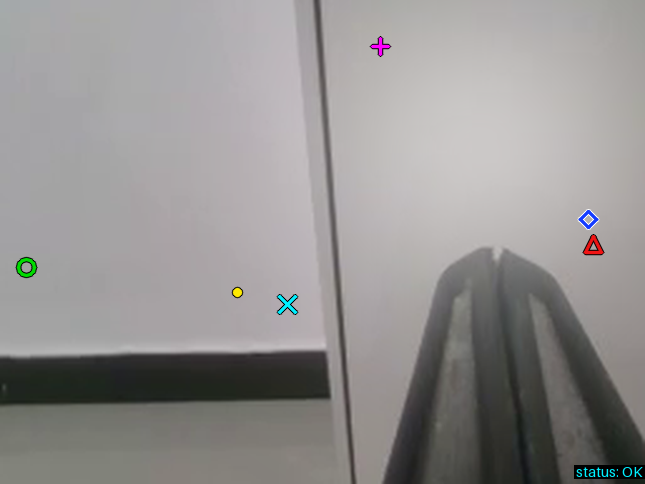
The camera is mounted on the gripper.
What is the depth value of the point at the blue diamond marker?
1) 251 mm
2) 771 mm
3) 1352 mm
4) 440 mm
4)
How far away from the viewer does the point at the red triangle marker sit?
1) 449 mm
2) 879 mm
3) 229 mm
1)
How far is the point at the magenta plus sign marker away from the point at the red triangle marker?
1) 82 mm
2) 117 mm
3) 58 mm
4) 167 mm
4)
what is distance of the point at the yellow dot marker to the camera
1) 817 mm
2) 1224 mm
1)
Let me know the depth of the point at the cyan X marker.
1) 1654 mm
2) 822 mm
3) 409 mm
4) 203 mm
2)
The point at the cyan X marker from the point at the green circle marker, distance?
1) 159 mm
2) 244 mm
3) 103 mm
2)
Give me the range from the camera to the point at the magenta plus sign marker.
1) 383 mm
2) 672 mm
1)
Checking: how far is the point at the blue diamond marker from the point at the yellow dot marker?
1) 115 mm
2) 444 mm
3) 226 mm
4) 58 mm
2)
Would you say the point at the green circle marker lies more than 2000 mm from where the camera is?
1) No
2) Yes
1)
